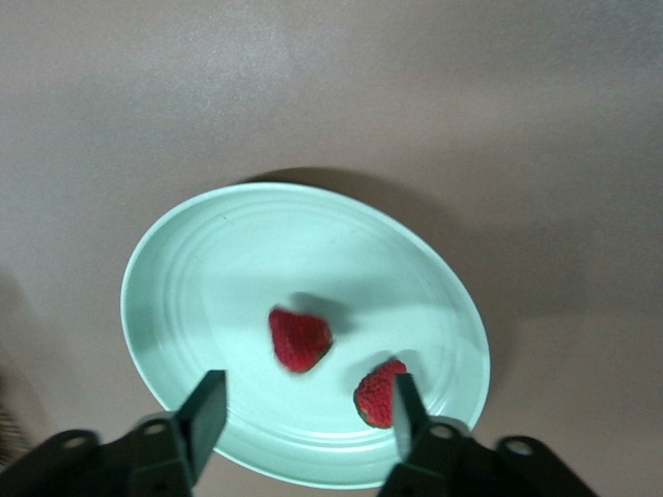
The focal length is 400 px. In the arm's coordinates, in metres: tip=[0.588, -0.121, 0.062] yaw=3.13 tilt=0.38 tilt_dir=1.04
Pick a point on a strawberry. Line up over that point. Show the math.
Strawberry: pixel (300, 335)
Going straight down, the gripper lands at: (338, 318)
Offset right in the image ≈ -0.016 m
Offset up in the image ≈ 0.000 m
Image right, in the arm's axes = (cos(yaw), sin(yaw)) = (cos(3.13), sin(3.13)) = (-1.000, 0.012)
Image up, in the arm's axes = (-sin(yaw), cos(yaw)) = (-0.012, -1.000)
Move = offset right × image right + offset up × image up = -0.016 × (-1.000, 0.012) + 0.000 × (-0.012, -1.000) = (0.016, 0.000) m
Target = tip + move = (0.588, -0.121) + (0.016, 0.000) = (0.604, -0.121) m
Length of the move = √(0.016² + 0.000²) = 0.016 m
Lined up already (within 0.02 m)? 0.016 < 0.02, so yes
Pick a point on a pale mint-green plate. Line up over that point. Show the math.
Pale mint-green plate: pixel (242, 249)
Going straight down, the gripper lands at: (338, 318)
Offset right in the image ≈ -0.050 m
Offset up in the image ≈ 0.039 m
Image right, in the arm's axes = (cos(yaw), sin(yaw)) = (cos(3.13), sin(3.13)) = (-1.000, 0.012)
Image up, in the arm's axes = (-sin(yaw), cos(yaw)) = (-0.012, -1.000)
Move = offset right × image right + offset up × image up = -0.050 × (-1.000, 0.012) + 0.039 × (-0.012, -1.000) = (0.050, -0.040) m
Target = tip + move = (0.588, -0.121) + (0.050, -0.040) = (0.638, -0.161) m
Length of the move = √(0.050² + (-0.040)²) = 0.064 m
Lined up already (within 0.02 m)? 0.064 ≥ 0.02, so no
